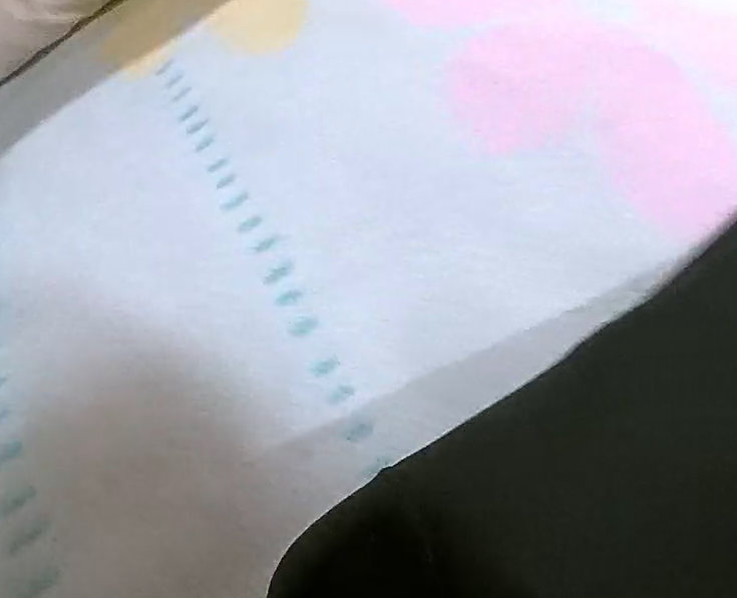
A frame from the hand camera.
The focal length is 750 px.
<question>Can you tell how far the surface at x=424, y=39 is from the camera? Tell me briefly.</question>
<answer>The range from the camera to the surface at x=424, y=39 is 38.2 centimeters.</answer>
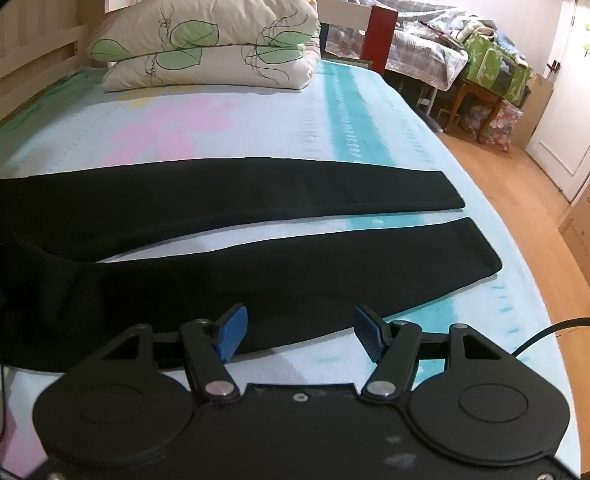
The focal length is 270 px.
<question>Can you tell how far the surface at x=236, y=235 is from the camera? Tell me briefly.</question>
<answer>The range from the camera to the surface at x=236, y=235 is 26.1 centimeters.</answer>
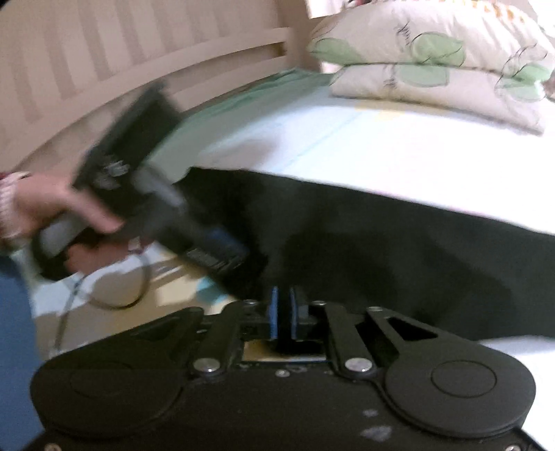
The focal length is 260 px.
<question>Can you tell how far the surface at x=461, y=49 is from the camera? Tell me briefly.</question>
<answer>The range from the camera to the surface at x=461, y=49 is 35.7 centimeters.</answer>
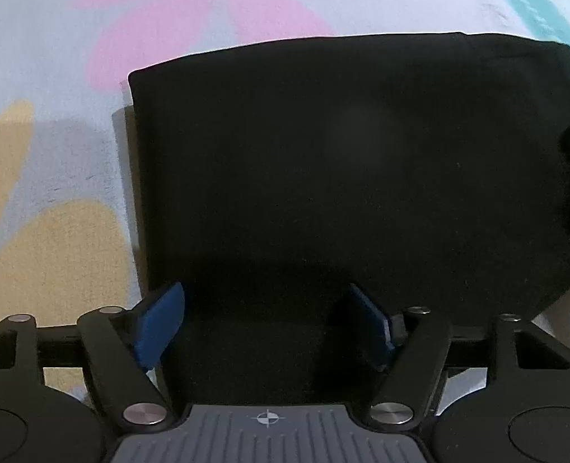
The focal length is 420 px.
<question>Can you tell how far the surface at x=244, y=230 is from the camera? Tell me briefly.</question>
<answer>The range from the camera to the surface at x=244, y=230 is 15.4 centimeters.</answer>
